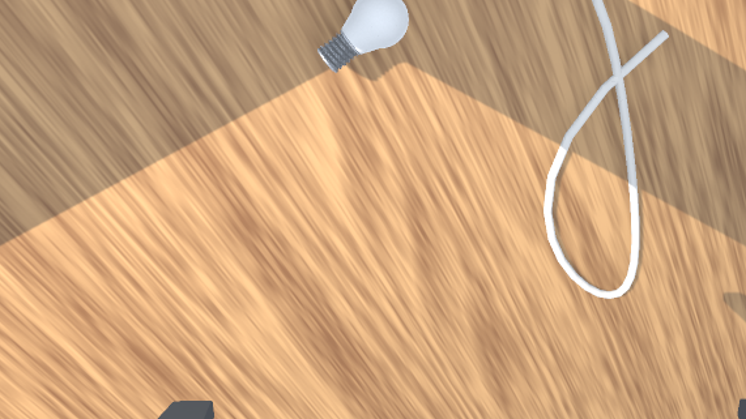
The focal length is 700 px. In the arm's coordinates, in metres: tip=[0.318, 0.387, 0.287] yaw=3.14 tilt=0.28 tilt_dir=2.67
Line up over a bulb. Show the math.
Bulb: at (367, 28)
Going straight down, the gripper lands at: (314, 26)
Error right in the picture ≈ 0.020 m
Error up in the picture ≈ 0.004 m
Picture right, in the arm's axes = (cos(yaw), sin(yaw)) = (cos(3.14), sin(3.14)) = (-1.000, 0.002)
Picture up, in the arm's axes = (-sin(yaw), cos(yaw)) = (-0.002, -1.000)
Move = error right × picture right + error up × picture up = 0.020 × (-1.000, 0.002) + 0.004 × (-0.002, -1.000) = (-0.020, -0.004) m
Goal = tip + move = (0.318, 0.387) + (-0.020, -0.004) = (0.298, 0.383) m
Length of the move = √((-0.020)² + (-0.004)²) = 0.02040 m
Lined up before moving (within 0.02 m)? 0.02040 ≥ 0.02, so no
